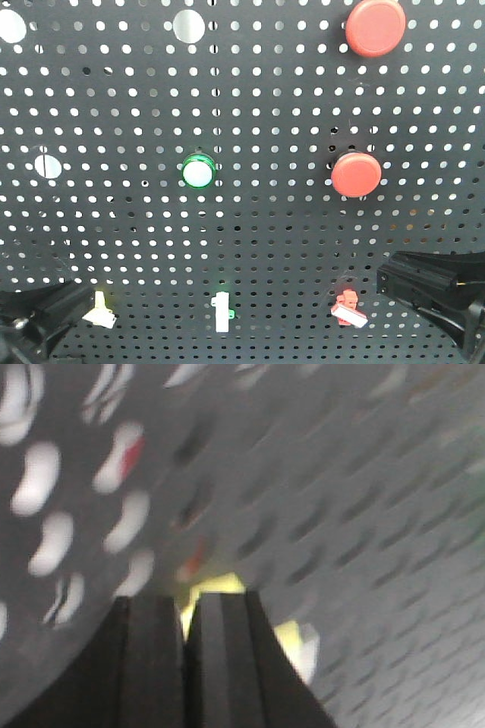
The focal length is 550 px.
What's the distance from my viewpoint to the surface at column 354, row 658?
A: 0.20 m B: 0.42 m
A
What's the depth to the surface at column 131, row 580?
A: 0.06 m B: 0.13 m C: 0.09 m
B
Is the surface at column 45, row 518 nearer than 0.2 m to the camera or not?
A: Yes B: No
A
